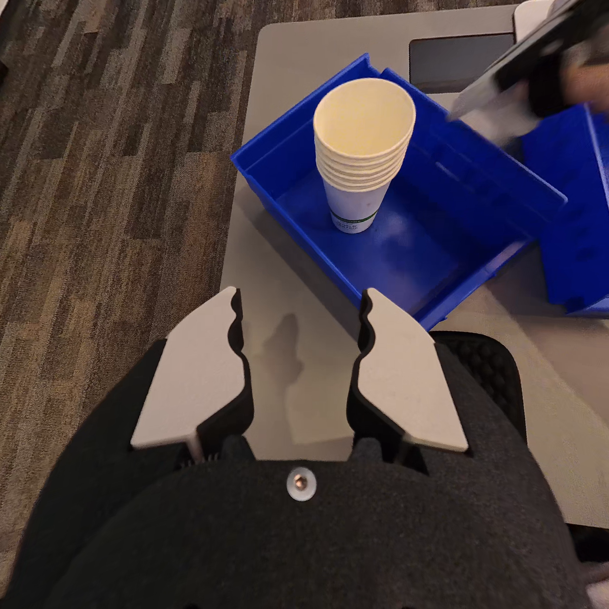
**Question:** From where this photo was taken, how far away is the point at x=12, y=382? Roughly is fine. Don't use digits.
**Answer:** one hundred sixteen centimetres

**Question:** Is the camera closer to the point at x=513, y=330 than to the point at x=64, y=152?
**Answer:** yes

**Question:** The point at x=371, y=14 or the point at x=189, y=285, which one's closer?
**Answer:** the point at x=189, y=285

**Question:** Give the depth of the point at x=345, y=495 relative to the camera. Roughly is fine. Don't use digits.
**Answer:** five centimetres

